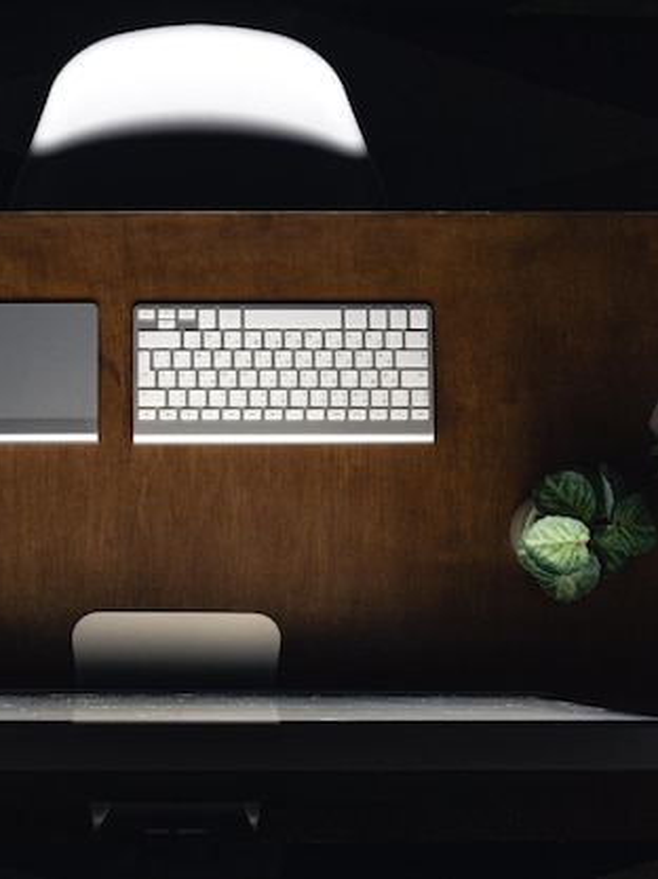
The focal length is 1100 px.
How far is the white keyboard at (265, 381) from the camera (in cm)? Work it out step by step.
Edges: (132, 373), (434, 373)
Real size ≈ 33.7 cm
Size in pixels = 434 − 132 = 302 px
Depth = focal length × real size ÷ size in pixels = 1100 × 33.7 ÷ 302 = 122.7 cm
